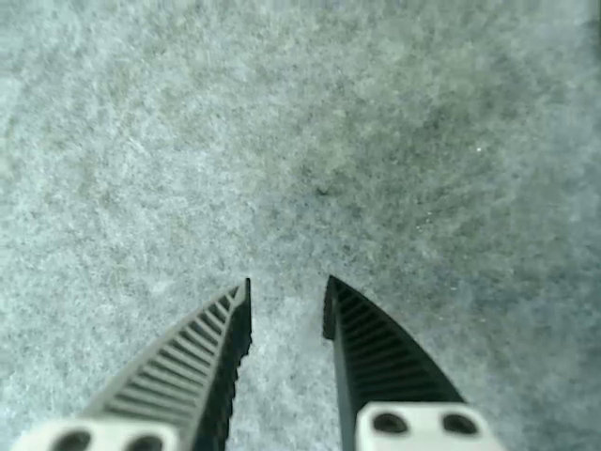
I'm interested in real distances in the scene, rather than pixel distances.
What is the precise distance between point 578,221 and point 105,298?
0.546ft

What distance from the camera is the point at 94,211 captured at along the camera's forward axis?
0.545ft

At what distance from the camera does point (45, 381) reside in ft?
0.586

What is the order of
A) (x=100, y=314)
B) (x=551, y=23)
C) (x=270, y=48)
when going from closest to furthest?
(x=551, y=23) → (x=270, y=48) → (x=100, y=314)

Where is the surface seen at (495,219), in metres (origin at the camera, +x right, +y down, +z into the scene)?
(0.060, -0.002, 0.130)

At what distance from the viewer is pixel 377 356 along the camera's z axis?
0.103 metres

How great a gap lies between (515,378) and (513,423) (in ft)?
0.047

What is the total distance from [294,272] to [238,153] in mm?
46

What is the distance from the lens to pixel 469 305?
133 millimetres

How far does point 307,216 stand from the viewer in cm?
14.5

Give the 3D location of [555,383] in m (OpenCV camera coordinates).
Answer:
(0.078, 0.048, 0.129)

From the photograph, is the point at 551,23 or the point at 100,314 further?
the point at 100,314

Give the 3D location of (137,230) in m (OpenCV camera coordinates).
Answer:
(-0.061, 0.002, 0.162)

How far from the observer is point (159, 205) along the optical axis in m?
0.159

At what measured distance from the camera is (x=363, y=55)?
0.137m

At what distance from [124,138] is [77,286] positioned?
0.205ft

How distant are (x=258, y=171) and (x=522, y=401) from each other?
112 millimetres

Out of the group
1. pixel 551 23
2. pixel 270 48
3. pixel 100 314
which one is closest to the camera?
pixel 551 23

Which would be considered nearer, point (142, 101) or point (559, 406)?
point (559, 406)

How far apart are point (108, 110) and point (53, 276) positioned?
0.233ft

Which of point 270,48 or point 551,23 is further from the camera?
point 270,48

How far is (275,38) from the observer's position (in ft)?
0.471

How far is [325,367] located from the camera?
5.76 inches
